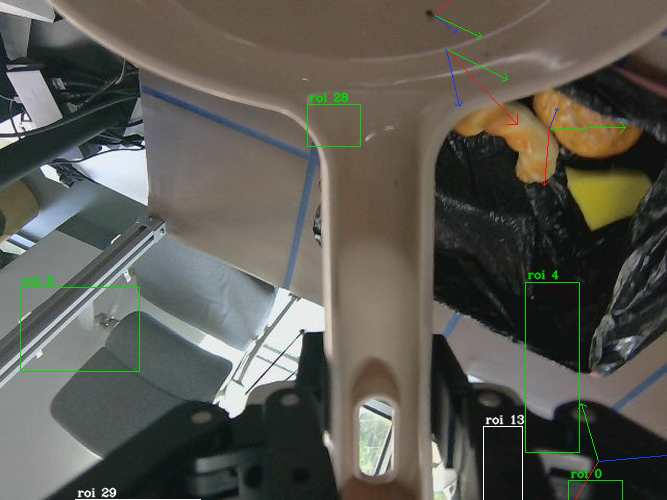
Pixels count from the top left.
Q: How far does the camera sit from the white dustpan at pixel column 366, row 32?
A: Around 15.8 cm
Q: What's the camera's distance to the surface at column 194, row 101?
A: Around 58.2 cm
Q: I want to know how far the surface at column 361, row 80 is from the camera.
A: Around 14.1 cm
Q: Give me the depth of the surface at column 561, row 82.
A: Around 13.5 cm
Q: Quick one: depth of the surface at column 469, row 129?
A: Around 44.0 cm
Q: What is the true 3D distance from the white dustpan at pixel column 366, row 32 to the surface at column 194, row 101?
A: Around 47.4 cm
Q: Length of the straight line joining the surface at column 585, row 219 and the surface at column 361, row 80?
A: Around 37.8 cm
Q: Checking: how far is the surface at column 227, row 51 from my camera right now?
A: Around 15.3 cm
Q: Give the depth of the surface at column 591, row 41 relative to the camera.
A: Around 13.7 cm
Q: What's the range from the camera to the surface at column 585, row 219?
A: Around 44.6 cm
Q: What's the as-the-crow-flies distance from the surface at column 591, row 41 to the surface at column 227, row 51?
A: Around 10.8 cm
